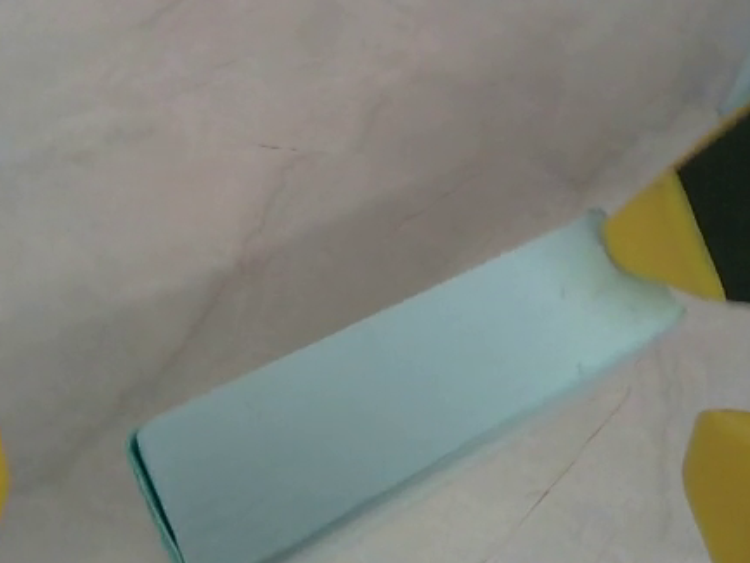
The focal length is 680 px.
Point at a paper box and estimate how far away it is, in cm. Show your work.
Pixel: (400, 413)
Edge pixels: (156, 523), (613, 265)
Apparent span = sqrt((613 - 156)^2 + (523 - 265)^2) = 525 px
Real span ≈ 14.1 cm
Depth = focal length * real span / apparent span = 680 * 14.1 / 525 = 18.3 cm
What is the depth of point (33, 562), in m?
0.23
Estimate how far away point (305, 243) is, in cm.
30.8
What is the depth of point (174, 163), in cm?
32.3
